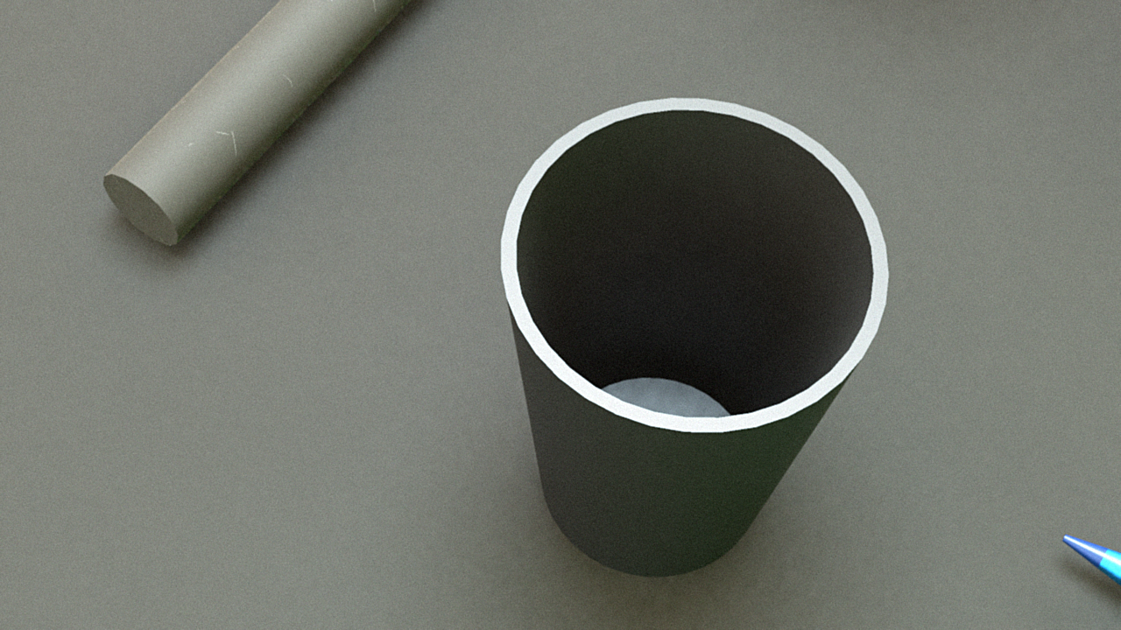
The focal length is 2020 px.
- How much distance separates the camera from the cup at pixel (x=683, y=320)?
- Roughly 488 millimeters.
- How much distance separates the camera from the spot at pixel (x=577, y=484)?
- Roughly 445 millimeters.
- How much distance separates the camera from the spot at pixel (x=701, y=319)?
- Roughly 485 millimeters.
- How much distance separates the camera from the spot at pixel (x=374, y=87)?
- Roughly 554 millimeters.
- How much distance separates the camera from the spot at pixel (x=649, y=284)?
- Roughly 477 millimeters.
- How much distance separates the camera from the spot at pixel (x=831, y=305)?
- Roughly 437 millimeters.
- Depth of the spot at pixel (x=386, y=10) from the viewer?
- Maybe 547 millimeters.
